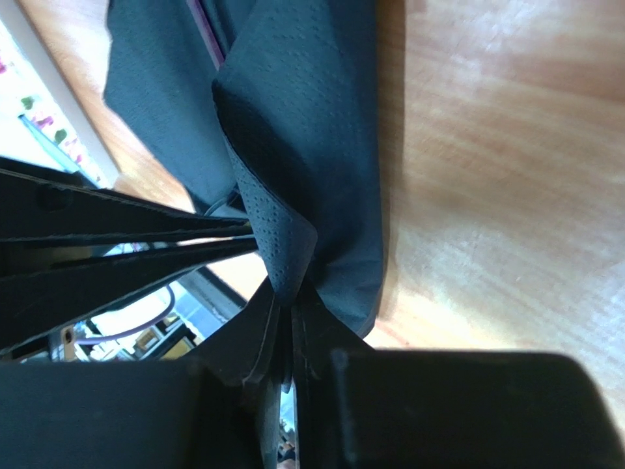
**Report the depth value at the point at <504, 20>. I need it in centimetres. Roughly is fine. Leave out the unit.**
7

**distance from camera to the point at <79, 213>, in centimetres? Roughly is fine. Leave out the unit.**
12

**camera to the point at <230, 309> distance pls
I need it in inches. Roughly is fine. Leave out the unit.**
17

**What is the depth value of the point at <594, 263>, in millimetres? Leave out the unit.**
85

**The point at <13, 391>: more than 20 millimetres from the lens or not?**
Yes

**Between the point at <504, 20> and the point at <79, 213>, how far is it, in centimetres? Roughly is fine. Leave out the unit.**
12

